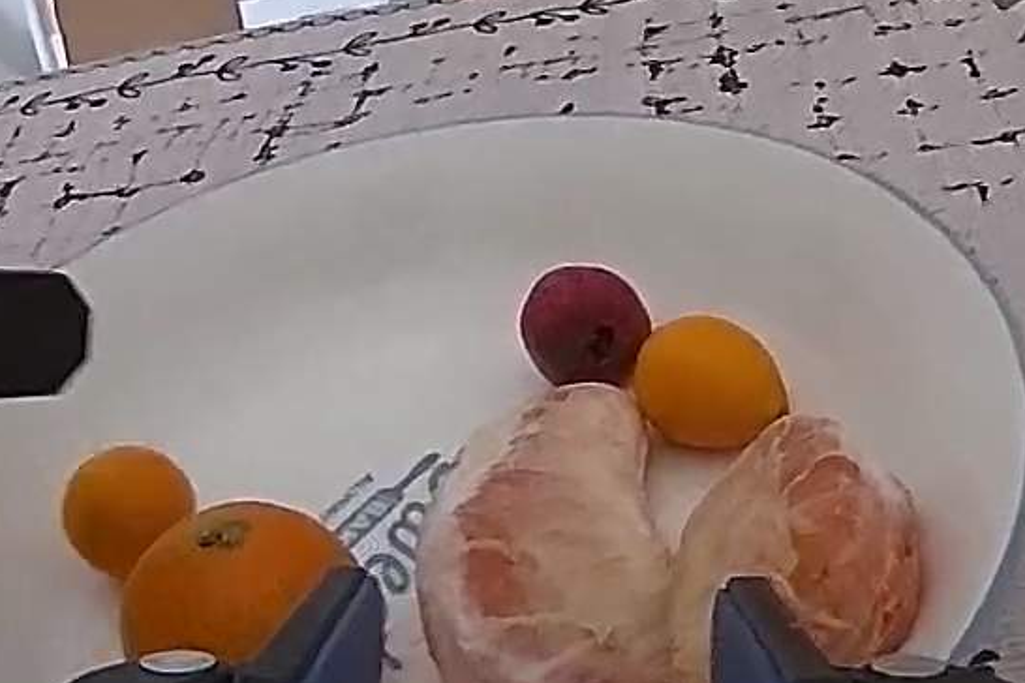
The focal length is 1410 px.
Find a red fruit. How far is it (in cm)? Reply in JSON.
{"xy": [588, 319], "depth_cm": 26.3}
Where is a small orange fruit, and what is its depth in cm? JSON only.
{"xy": [703, 370], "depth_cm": 24.3}
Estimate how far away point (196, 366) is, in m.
0.286
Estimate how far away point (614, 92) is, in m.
0.384
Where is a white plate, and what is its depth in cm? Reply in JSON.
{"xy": [306, 327], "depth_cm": 29.3}
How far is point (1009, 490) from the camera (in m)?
0.181
